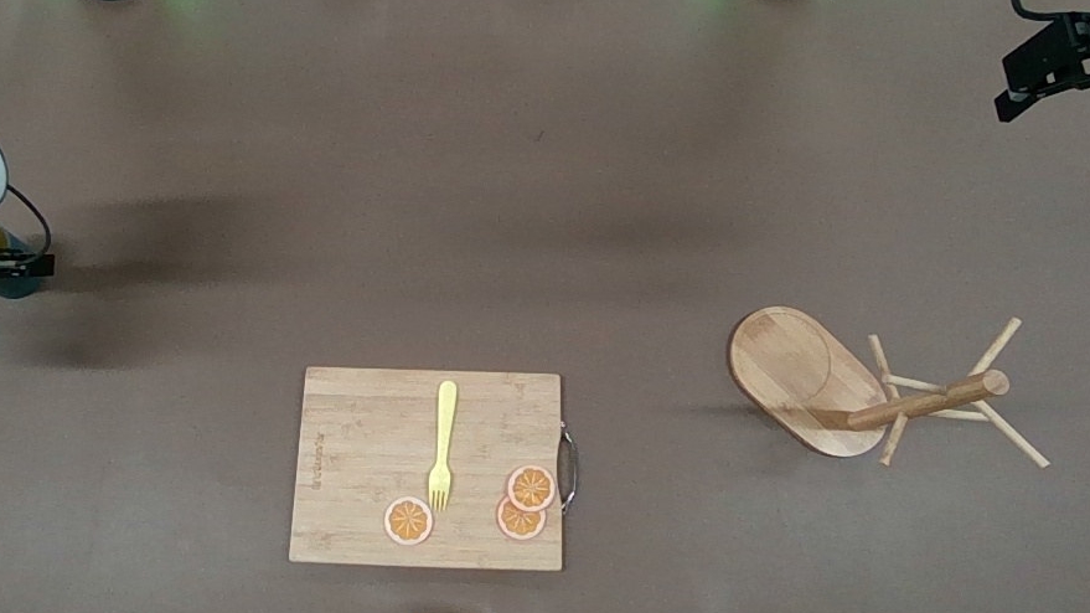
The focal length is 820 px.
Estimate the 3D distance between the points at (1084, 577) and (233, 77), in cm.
128.5
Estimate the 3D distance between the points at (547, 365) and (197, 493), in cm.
47.4
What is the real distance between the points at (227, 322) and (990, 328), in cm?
101.7
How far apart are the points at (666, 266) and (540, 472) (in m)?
0.332
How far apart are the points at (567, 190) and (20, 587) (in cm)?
86.4
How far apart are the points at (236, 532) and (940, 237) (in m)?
1.016
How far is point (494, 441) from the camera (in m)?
1.026
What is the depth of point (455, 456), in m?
1.019
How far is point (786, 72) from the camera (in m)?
1.225
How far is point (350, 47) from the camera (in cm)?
125.5
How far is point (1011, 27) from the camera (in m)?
1.253
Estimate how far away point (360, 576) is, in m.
0.987
